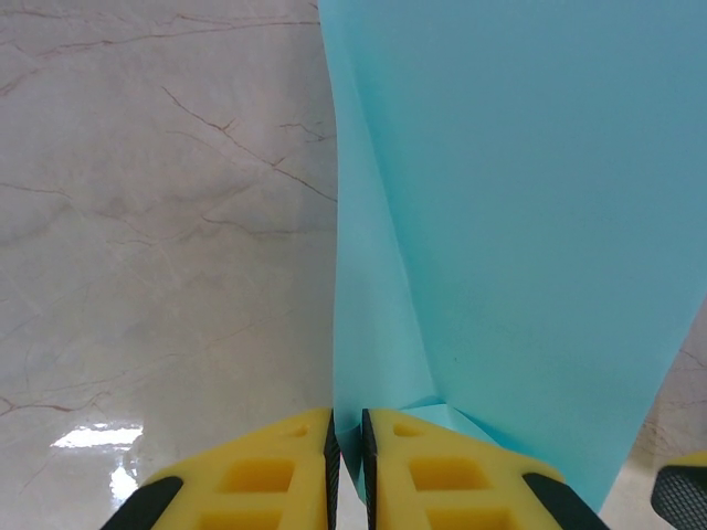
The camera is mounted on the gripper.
In the real scene, the spot at pixel 626,375 and the spot at pixel 273,399 are separated by 115 mm, point to point.
The distance from the camera to the spot at pixel 557,258 is 129 mm.
Seen from the camera, the spot at pixel 217,126 lies at a depth of 105 mm.
